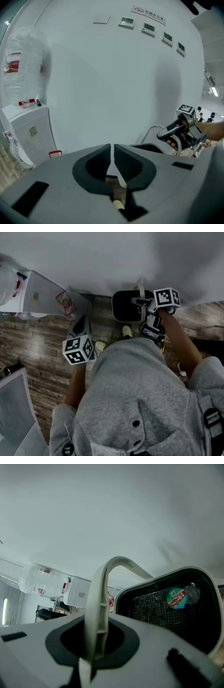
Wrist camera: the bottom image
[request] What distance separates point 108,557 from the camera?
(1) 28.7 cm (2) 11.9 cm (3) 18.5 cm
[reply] (1) 28.7 cm
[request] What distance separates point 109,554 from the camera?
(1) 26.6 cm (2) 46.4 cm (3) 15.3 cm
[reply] (1) 26.6 cm
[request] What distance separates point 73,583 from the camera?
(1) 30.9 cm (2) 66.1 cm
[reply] (2) 66.1 cm
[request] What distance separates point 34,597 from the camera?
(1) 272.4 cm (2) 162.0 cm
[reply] (1) 272.4 cm
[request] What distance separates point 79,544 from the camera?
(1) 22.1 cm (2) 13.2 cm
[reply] (1) 22.1 cm
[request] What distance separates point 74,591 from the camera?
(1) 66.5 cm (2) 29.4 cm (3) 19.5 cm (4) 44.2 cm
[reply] (1) 66.5 cm
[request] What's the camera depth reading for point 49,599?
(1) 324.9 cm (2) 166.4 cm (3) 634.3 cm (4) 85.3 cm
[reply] (1) 324.9 cm
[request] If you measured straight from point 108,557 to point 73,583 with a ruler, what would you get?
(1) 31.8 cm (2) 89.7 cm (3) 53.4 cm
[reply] (3) 53.4 cm
